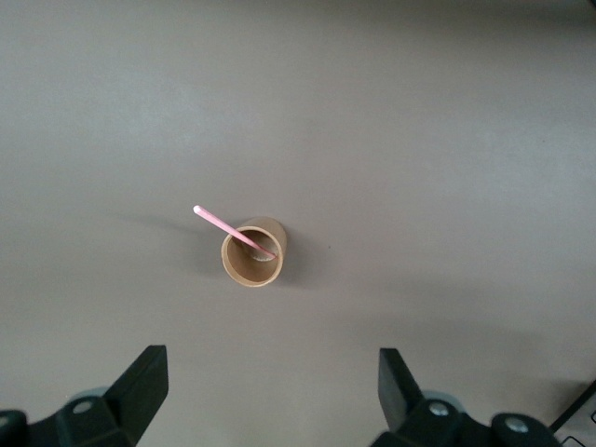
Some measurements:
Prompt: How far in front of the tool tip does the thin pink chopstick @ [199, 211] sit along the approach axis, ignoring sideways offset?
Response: 8.6 in ahead.

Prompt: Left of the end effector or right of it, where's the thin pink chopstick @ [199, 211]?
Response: Going by the photo, left.

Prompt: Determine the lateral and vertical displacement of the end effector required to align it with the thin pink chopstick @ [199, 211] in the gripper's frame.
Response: Go 3.6 in to the left and 1.9 in up.

